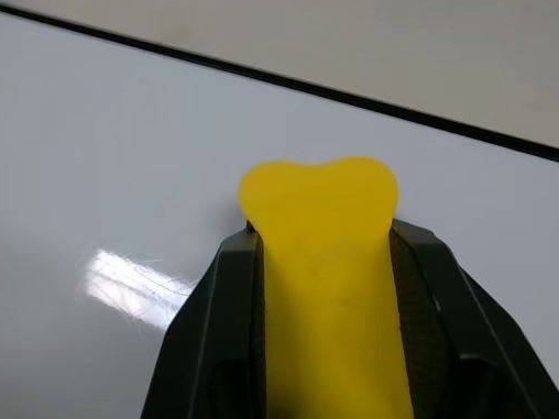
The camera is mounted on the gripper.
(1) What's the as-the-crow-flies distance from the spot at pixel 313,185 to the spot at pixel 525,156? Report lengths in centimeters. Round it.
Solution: distance from the spot at pixel 313,185 to the spot at pixel 525,156 is roughly 6 cm
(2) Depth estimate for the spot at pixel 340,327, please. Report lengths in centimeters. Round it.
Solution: Along the camera's viewing axis, the spot at pixel 340,327 is 9 cm out.
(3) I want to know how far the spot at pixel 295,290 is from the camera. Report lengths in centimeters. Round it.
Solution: The estimated depth of the spot at pixel 295,290 from the camera is 9 cm.
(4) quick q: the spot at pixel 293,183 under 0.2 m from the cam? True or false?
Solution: true
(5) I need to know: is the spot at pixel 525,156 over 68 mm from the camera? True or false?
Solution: true
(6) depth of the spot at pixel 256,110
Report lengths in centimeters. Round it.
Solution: The spot at pixel 256,110 appears at a camera distance of 13 cm.
